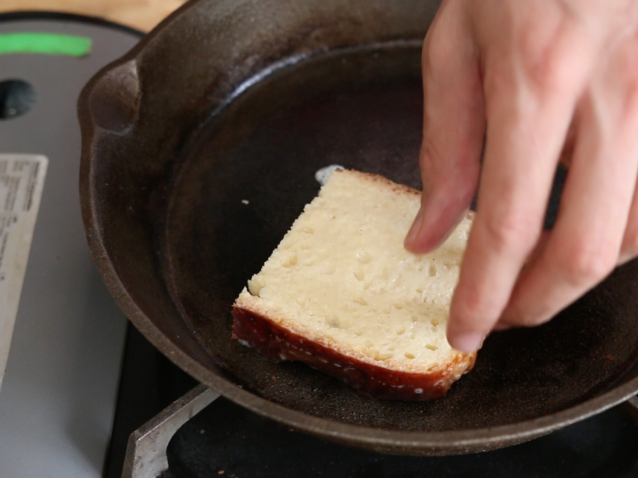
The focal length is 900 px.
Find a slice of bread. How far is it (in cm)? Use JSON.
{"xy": [358, 294], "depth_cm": 32.2}
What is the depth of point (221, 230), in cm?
35.4
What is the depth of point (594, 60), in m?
0.231
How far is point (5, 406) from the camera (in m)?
0.321
